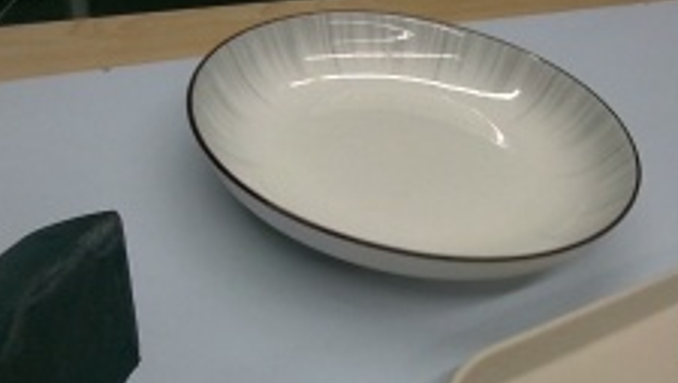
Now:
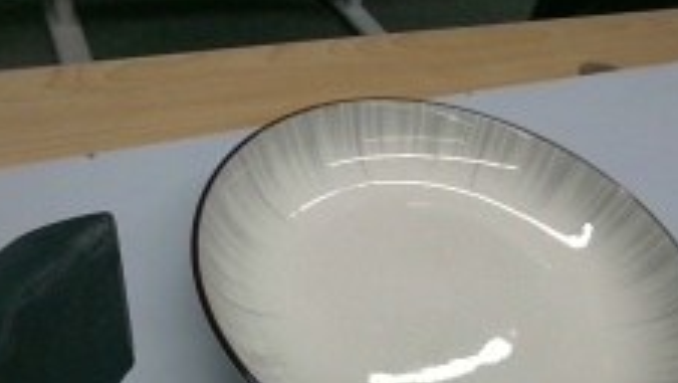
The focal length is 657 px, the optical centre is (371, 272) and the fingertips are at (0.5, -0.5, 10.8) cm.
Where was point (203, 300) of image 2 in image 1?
[202, 144]
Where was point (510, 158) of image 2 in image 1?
[468, 53]
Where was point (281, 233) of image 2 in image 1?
[265, 111]
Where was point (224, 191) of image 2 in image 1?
[214, 72]
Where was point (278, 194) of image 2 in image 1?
[261, 81]
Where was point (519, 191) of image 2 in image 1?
[477, 80]
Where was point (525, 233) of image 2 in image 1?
[483, 115]
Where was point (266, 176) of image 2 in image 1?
[251, 66]
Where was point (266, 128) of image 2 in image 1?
[250, 29]
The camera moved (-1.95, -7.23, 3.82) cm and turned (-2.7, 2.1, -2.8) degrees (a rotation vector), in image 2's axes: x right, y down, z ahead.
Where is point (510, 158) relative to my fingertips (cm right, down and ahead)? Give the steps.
Match in image 1: (468, 53)
Lens distortion: small
Corrected for the turn = (468, 53) rotated by (2.7, -2.1, 2.8) degrees = (456, 24)
Disparity in y = 24 - 158 = -134 px
Pixels from centre = 24 - 272 = -248 px
Depth = (focal length * move down - pixels from centre * move ahead) / disparity = (657 * (-7.23) - (-248) * 3.82) / (-134) = (-4750.11 - (-947.36)) / (-134) = -3802.75 / (-134) = 28.4 cm
Right of the camera = (x - centre x) * depth / focal length = (510 - 371) * 28.4 / 657 = 6.0 cm
Down from the camera = (y - centre y) * depth / focal length = (158 - 272) * 28.4 / 657 = -4.9 cm
From the fingertips = (right, down, depth) - fingertips = (6.0, -4.9, 28.4) - (0.5, -0.5, 10.8) = (5.5, -4.4, 17.6) cm
Would the fingertips close on that exact spot? no
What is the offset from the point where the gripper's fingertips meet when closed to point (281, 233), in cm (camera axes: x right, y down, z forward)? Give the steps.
Match in image 1: (265, 111)
Lens distortion: small
Corrected for the turn = (265, 111) rotated by (2.7, -2.1, 2.8) degrees = (248, 71)
Disparity in y = 71 - 233 = -162 px
Pixels from centre = 71 - 272 = -201 px
Depth = (focal length * move down - pixels from centre * move ahead) / disparity = (657 * (-7.23) - (-201) * 3.82) / (-162) = (-4750.11 - (-767.82)) / (-162) = -3982.29 / (-162) = 24.6 cm
Right of the camera = (x - centre x) * depth / focal length = (281 - 371) * 24.6 / 657 = -3.4 cm
Down from the camera = (y - centre y) * depth / focal length = (233 - 272) * 24.6 / 657 = -1.5 cm
From the fingertips = (right, down, depth) - fingertips = (-3.4, -1.5, 24.6) - (0.5, -0.5, 10.8) = (-3.9, -1.0, 13.8) cm
Would the fingertips close on that exact spot? no
